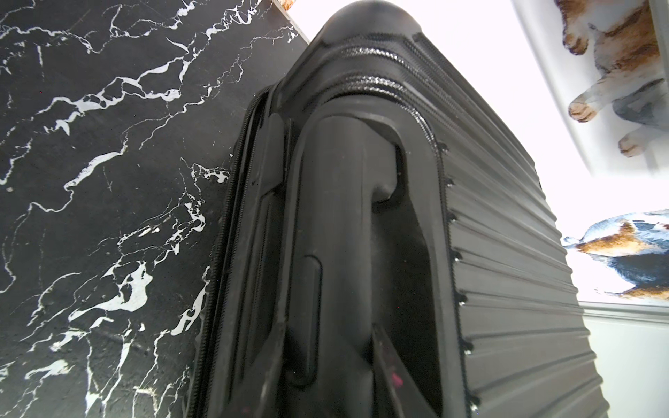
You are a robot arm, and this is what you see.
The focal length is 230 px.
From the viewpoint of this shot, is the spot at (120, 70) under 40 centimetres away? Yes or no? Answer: yes
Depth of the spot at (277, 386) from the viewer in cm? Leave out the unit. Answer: 7.6
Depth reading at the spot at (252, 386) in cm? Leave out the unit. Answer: 6.3
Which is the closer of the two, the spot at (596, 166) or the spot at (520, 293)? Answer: spot at (520, 293)
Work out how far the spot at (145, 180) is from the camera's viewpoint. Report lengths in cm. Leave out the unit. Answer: 23.0
